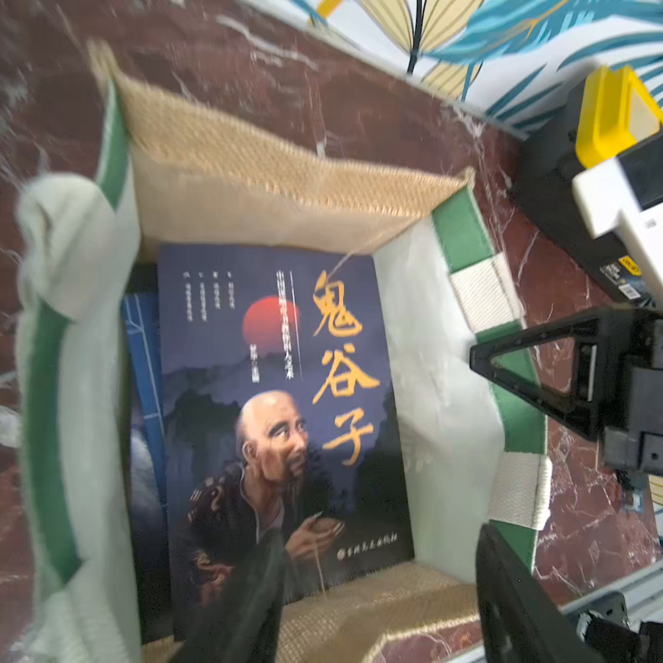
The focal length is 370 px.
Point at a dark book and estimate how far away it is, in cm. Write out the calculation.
Pixel: (279, 404)
Endpoints: (165, 442), (397, 430)
Apparent size = √((397 - 165)² + (442 - 430)²) = 232 px
Actual size ≈ 14.5 cm
Depth = focal length · actual size / apparent size = 370 · 14.5 / 232 = 23.1 cm
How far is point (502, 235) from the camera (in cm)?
60.0
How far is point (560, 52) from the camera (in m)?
0.572
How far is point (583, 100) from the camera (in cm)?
54.3
